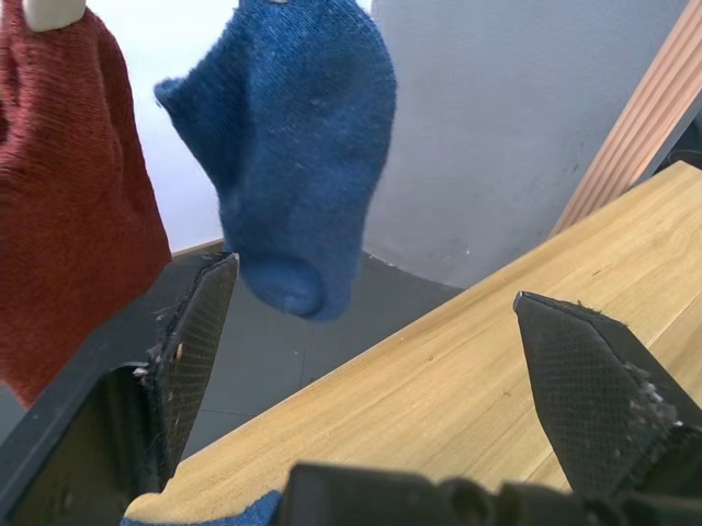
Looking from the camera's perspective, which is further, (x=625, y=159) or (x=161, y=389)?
(x=625, y=159)

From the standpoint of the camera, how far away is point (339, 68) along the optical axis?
0.416 feet

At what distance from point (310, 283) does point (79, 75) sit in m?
0.110

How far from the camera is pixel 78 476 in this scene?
58 millimetres

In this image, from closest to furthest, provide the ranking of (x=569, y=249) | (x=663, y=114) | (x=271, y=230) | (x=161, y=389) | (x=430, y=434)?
(x=161, y=389) < (x=271, y=230) < (x=430, y=434) < (x=569, y=249) < (x=663, y=114)

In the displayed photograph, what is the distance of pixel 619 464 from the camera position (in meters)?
0.068

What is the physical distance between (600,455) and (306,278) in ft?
0.439

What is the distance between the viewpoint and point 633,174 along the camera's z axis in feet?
1.816

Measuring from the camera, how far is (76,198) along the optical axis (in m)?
0.128

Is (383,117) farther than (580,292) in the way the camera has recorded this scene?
No

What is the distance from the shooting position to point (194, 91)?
13.7 centimetres

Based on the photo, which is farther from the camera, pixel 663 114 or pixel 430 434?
pixel 663 114

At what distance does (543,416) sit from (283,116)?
4.41 inches

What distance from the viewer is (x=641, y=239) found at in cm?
36.7

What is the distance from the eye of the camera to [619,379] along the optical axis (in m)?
0.070

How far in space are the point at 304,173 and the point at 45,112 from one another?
7.7 cm

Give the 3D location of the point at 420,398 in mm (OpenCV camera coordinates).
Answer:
(43, 85, 273)

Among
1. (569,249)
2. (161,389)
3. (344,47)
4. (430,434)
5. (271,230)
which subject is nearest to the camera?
(161,389)

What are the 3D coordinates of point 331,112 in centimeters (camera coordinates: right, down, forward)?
(-0.6, -4.8, 13.8)

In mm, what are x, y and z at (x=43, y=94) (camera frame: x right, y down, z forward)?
(-79, -43, 110)

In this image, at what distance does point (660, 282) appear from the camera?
1.074 feet

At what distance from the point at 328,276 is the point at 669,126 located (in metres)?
0.537

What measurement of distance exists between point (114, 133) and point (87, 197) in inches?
0.86
